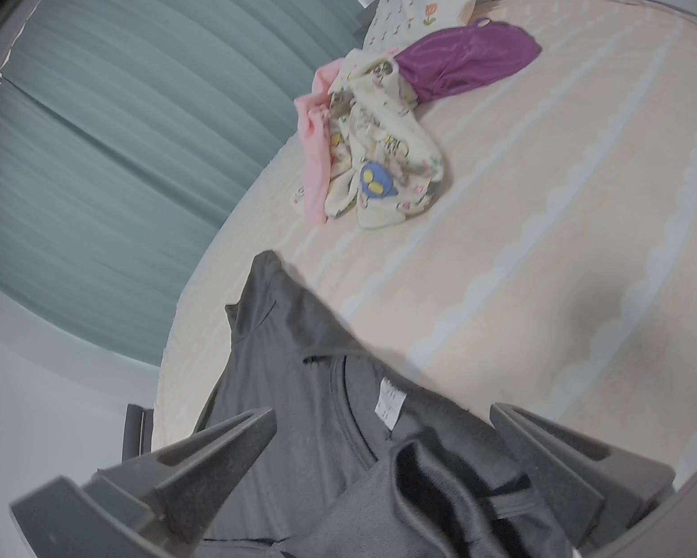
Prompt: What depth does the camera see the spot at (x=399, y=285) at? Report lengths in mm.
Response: I'd estimate 180 millimetres.

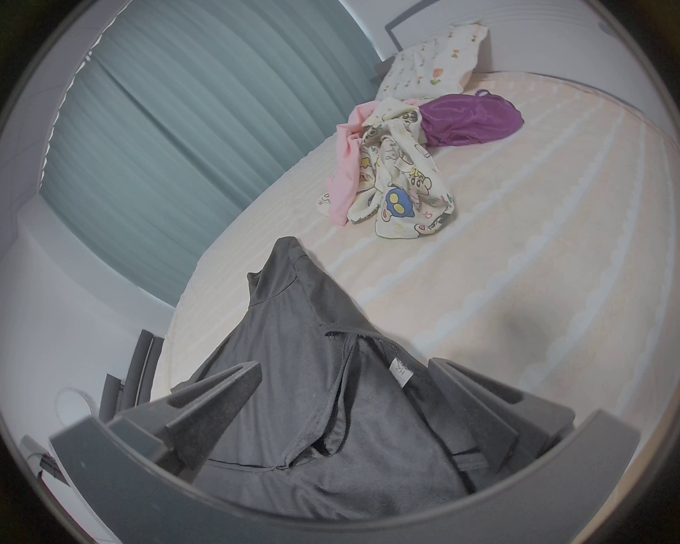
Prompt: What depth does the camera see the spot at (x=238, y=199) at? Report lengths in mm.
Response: I'd estimate 1376 millimetres.

